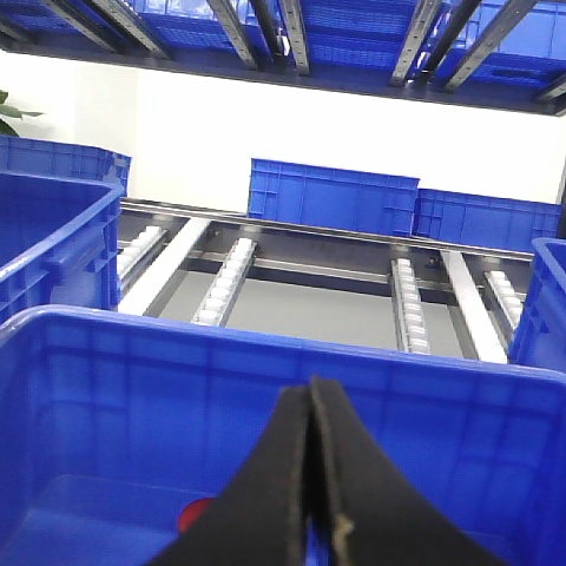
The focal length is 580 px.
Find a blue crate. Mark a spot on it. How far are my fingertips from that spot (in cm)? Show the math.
Where the fingertips would meet: at (311, 427), depth: about 11.7 cm
Blue crate: at (294, 193), depth: about 128.9 cm
Ahead = object depth - fingertip depth = 128.9 - 11.7 = 117.2 cm
Right of the fingertips: about -3.2 cm
Down from the fingertips: about -20.3 cm
Straight-line distance = sqrt(ahead^2 + right^2 + down^2) = sqrt(117.2^2 + (-3.2)^2 + (-20.3)^2) = 119.0 cm
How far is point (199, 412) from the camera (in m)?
0.448
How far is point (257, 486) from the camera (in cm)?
7.8
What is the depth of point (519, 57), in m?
1.327
